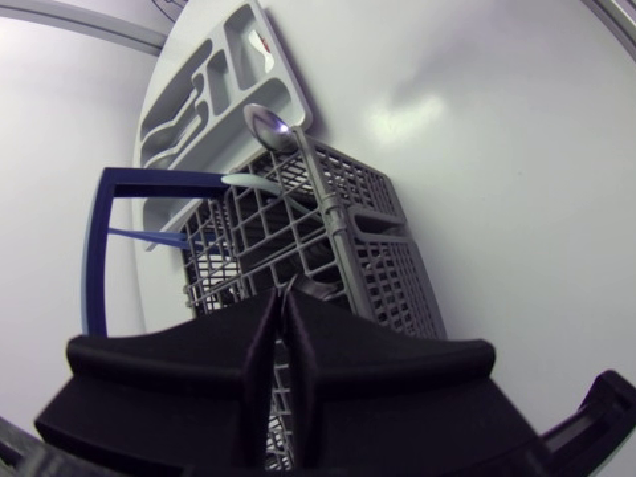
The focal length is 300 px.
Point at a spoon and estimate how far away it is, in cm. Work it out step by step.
Pixel: (272, 129)
Edges: (243, 107), (294, 152)
Size in pixels = sqrt((294 - 243)^2 + (152 - 107)^2) = 68 px
Physical size: about 3.7 cm
Depth = focal length * physical size / size in pixels = 300 * 3.7 / 68 = 16.3 cm
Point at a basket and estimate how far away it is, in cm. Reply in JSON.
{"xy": [391, 252], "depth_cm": 18.0}
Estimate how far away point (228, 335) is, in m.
0.06
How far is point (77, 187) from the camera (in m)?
0.64
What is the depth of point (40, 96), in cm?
62.9
